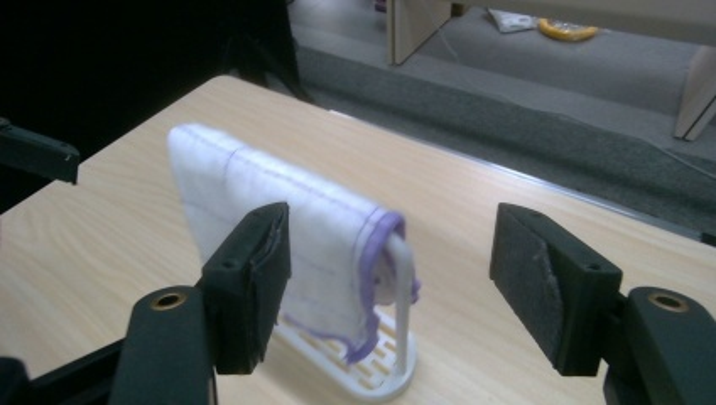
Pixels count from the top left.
Input: Which is farther from the spot the photo was taken from, the point at (431, 24) or the point at (355, 292)?
Output: the point at (431, 24)
Input: What's the camera's distance to the point at (580, 93)?
Output: 1.50 m
Input: Tell me if the point at (640, 183) is beyond 3 m from the camera. Answer yes or no.
Output: no
Input: From the camera, how far is the point at (542, 31)?
Output: 1.81 m
Input: How far is the point at (19, 142) from where the picture was taken?
Output: 0.21 m
